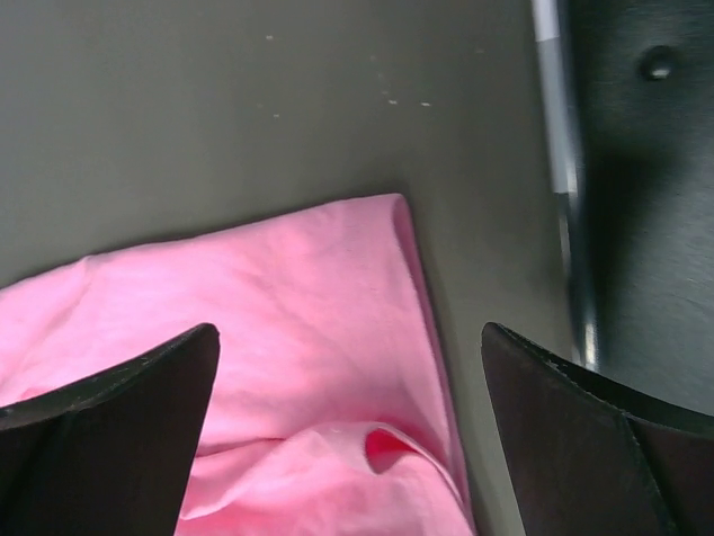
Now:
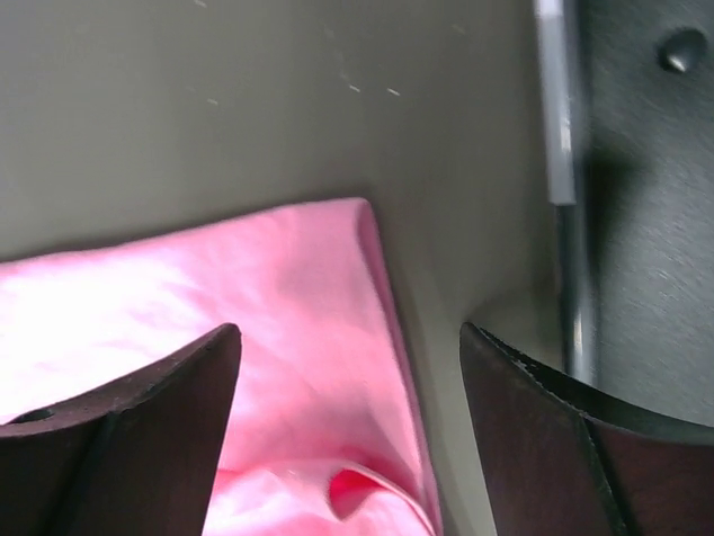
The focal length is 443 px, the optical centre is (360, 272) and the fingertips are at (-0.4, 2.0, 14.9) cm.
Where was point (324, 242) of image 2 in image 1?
[366, 231]
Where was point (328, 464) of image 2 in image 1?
[365, 424]
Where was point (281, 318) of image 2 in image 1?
[329, 299]
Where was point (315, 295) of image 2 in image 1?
[358, 278]
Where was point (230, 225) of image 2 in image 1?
[288, 219]
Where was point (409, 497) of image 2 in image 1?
[437, 462]
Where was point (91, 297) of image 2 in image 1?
[170, 282]
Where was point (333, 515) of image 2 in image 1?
[370, 468]
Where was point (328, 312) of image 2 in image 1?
[369, 293]
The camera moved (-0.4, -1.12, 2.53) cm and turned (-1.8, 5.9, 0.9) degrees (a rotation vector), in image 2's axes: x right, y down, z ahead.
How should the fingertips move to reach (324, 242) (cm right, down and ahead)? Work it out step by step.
In image 1: (366, 231)
Lens distortion: small
Corrected for the turn = (366, 231) rotated by (1.8, -5.9, -0.9) degrees = (319, 217)
Shift in y = 217 - 242 = -25 px
Pixels from centre = 217 - 272 = -55 px
Depth = (focal length · move down - pixels from centre · move ahead) / shift = (443 · (-1.12) - (-55) · 2.53) / (-25) = (-496.16 - (-139.15)) / (-25) = -357.01 / (-25) = 14.3 cm
Right of the camera = (x - centre x) · depth / focal length = (324 - 360) · 14.3 / 443 = -1.2 cm
Down from the camera = (y - centre y) · depth / focal length = (242 - 272) · 14.3 / 443 = -1.0 cm
Offset = (right, down, depth) - fingertips = (-1.2, -1.0, 14.3) - (-0.4, 2.0, 14.9) = (-0.8, -3.0, -0.6) cm
Between the fingers? no
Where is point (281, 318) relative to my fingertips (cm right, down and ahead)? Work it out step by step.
In image 1: (329, 299)
Lens distortion: small
Corrected for the turn = (329, 299) rotated by (1.8, -5.9, -0.9) degrees = (283, 286)
Shift in y = 286 - 318 = -32 px
Pixels from centre = 286 - 272 = 14 px
Depth = (focal length · move down - pixels from centre · move ahead) / shift = (443 · (-1.12) - 14 · 2.53) / (-32) = (-496.16 - 35.42) / (-32) = -531.58 / (-32) = 16.6 cm
Right of the camera = (x - centre x) · depth / focal length = (281 - 360) · 16.6 / 443 = -3.0 cm
Down from the camera = (y - centre y) · depth / focal length = (318 - 272) · 16.6 / 443 = 1.7 cm
Offset = (right, down, depth) - fingertips = (-3.0, 1.7, 16.6) - (-0.4, 2.0, 14.9) = (-2.6, -0.3, 1.7) cm
Between the fingers? maybe
